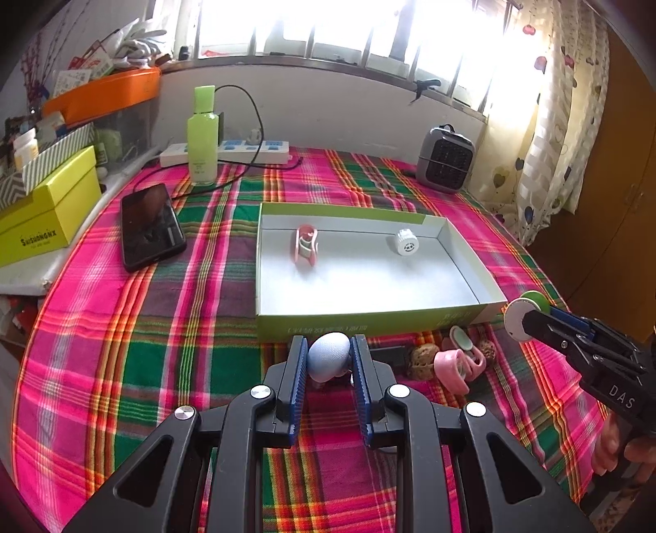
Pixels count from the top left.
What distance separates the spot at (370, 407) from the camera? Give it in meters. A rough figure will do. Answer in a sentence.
The z-distance from the camera to the spot at (370, 407) is 0.07 metres.
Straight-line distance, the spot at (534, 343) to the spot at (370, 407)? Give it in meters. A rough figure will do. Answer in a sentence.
As the crow flies, the spot at (534, 343) to the spot at (370, 407) is 0.29 metres.
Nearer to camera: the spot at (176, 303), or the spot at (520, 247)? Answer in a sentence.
Of the spot at (176, 303) and the spot at (520, 247), the lower depth value goes to the spot at (176, 303).
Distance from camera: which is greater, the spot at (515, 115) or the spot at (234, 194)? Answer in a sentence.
Between the spot at (515, 115) and the spot at (234, 194), the more distant from the lens is the spot at (515, 115).
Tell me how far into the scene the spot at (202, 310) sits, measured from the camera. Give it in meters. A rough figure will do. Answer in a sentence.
Seen from the camera, the spot at (202, 310) lies at a depth of 0.19 metres.
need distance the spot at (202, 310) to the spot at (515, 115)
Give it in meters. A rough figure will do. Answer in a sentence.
The direct distance between the spot at (202, 310) and the spot at (515, 115) works out to 0.89 metres.
